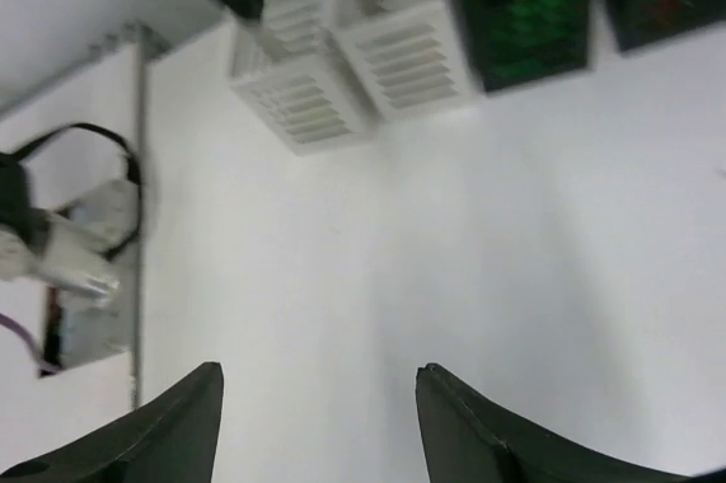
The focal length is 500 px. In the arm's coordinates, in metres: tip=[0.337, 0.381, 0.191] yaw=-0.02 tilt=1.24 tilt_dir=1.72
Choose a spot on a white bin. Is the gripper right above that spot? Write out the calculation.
White bin: at (397, 34)
Spot straight below the gripper: (459, 430)
Gap right in the picture ≈ 0.003 m
Gap up in the picture ≈ 0.242 m
Picture right, in the arm's axes = (cos(yaw), sin(yaw)) = (cos(-0.02), sin(-0.02)) = (1.000, -0.020)
Picture up, in the arm's axes = (-sin(yaw), cos(yaw)) = (0.020, 1.000)
Move = gap right · picture right + gap up · picture up = 0.003 · (1.000, -0.020) + 0.242 · (0.020, 1.000) = (0.008, 0.242) m
Target = tip + move = (0.337, 0.381) + (0.008, 0.242) = (0.345, 0.623) m
Length of the move = √(0.008² + 0.242²) = 0.242 m
Lined up (within 0.02 m)? 0.242 ≥ 0.02, so no
